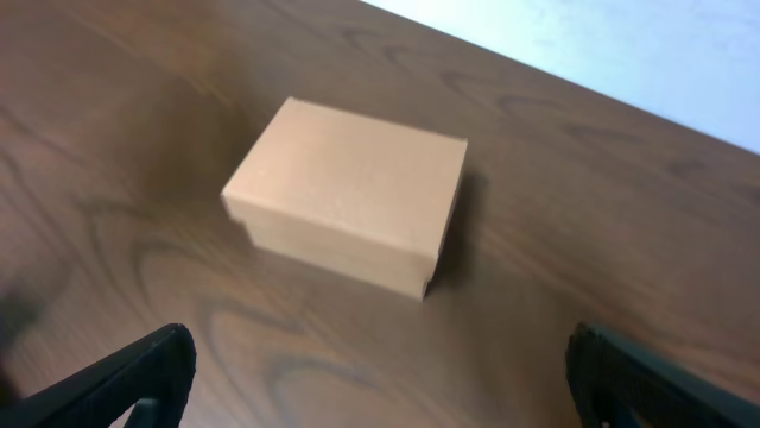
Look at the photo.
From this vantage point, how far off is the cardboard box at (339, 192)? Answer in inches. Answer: About 13.4 inches.
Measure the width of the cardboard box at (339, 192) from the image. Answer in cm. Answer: The cardboard box at (339, 192): about 19.4 centimeters.
